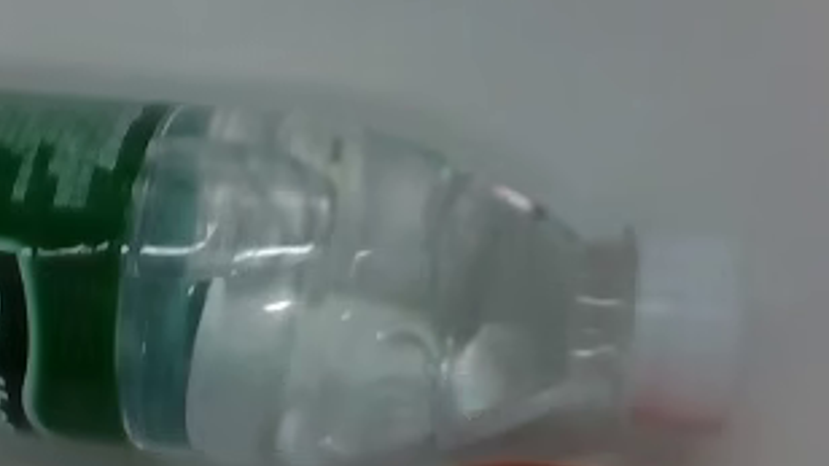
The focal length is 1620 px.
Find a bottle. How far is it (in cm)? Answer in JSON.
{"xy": [232, 286], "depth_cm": 25.8}
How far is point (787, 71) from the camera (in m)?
0.319
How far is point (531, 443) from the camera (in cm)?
28.9
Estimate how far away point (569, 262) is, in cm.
26.8
